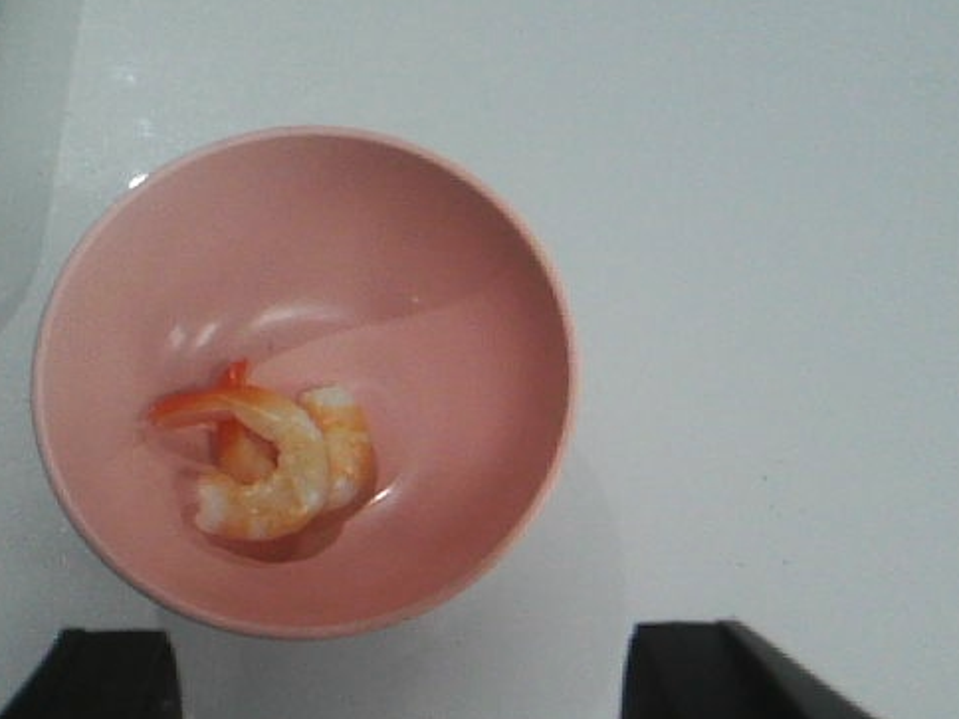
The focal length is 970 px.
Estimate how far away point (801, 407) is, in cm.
30.4
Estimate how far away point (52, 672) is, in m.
0.101
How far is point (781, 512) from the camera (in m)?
0.294
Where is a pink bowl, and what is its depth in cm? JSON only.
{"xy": [327, 254], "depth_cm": 29.3}
